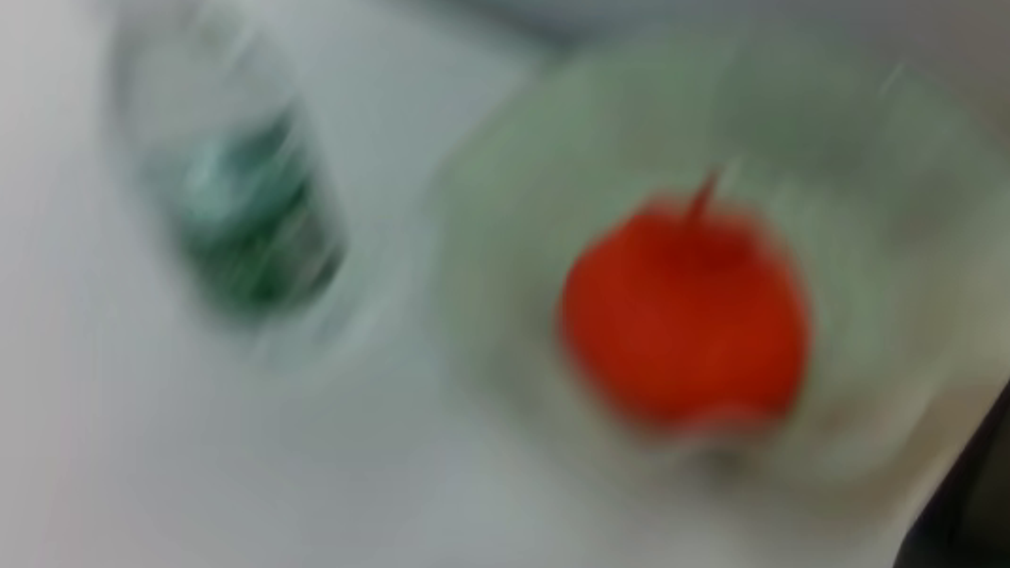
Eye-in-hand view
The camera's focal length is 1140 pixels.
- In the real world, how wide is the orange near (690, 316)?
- 7.6 centimetres.
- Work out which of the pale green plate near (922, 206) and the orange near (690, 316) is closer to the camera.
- The orange.
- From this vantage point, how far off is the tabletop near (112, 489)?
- 40.1 centimetres.
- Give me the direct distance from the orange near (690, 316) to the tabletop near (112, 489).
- 21.0 centimetres.
